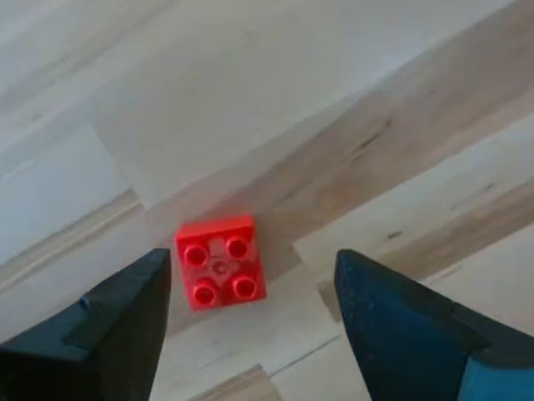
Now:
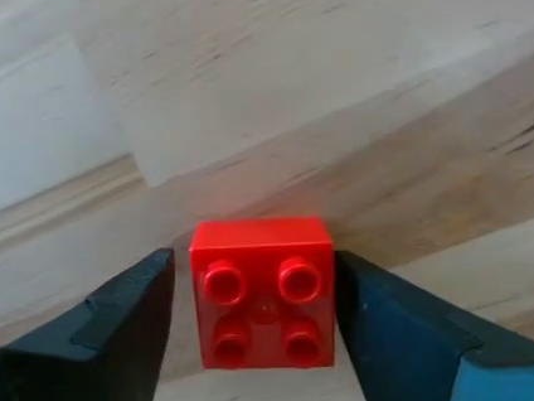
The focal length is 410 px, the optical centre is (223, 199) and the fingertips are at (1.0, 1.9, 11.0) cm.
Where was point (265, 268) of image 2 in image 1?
[218, 243]
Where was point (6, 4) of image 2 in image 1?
[50, 111]
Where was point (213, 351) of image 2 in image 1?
[194, 297]
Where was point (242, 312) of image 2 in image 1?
[210, 271]
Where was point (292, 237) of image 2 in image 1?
[232, 224]
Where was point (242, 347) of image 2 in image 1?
[210, 293]
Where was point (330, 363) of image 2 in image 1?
[265, 296]
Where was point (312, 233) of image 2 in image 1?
[244, 221]
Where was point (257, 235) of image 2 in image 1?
[213, 225]
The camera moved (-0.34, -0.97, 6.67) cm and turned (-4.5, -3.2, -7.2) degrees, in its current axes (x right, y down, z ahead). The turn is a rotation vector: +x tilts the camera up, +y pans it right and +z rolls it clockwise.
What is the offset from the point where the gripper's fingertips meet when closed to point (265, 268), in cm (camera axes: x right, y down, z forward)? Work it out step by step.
Match in image 1: (218, 243)
Lens distortion: small
Without the rotation = (218, 243) rotated by (4.5, 3.2, 7.2) degrees = (237, 211)
Shift in y = 211 - 268 = -57 px
Pixels from centre = 211 - 199 = 12 px
Depth = (focal length * move down - pixels from centre * move ahead) / shift = (410 * (-0.97) - 12 * 6.67) / (-57) = (-397.7 - 80.04) / (-57) = -477.74 / (-57) = 8.4 cm
Right of the camera = (x - centre x) * depth / focal length = (265 - 223) * 8.4 / 410 = 0.9 cm
Down from the camera = (y - centre y) * depth / focal length = (268 - 199) * 8.4 / 410 = 1.4 cm
From the fingertips = (right, down, depth) - fingertips = (0.9, 1.4, 8.4) - (1.0, 1.9, 11.0) = (-0.1, -0.5, -2.6) cm
Between the fingers? maybe
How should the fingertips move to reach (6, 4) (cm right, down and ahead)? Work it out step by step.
Match in image 1: (50, 111)
Lens distortion: small
Without the rotation = (50, 111) rotated by (4.5, 3.2, 7.2) degrees = (87, 59)
Shift in x = 87 - 6 = 81 px
Pixels from centre = 87 - 223 = -136 px
Depth = (focal length * move right - pixels from centre * move ahead) / shift = (410 * (-0.34) - (-136) * 6.67) / 81 = (-139.4 - (-907.12)) / 81 = 767.72 / 81 = 9.5 cm
Right of the camera = (x - centre x) * depth / focal length = (6 - 223) * 9.5 / 410 = -5.0 cm
Down from the camera = (y - centre y) * depth / focal length = (4 - 199) * 9.5 / 410 = -4.5 cm
From the fingertips = (right, down, depth) - fingertips = (-5.0, -4.5, 9.5) - (1.0, 1.9, 11.0) = (-6.0, -6.4, -1.5) cm
Between the fingers? no
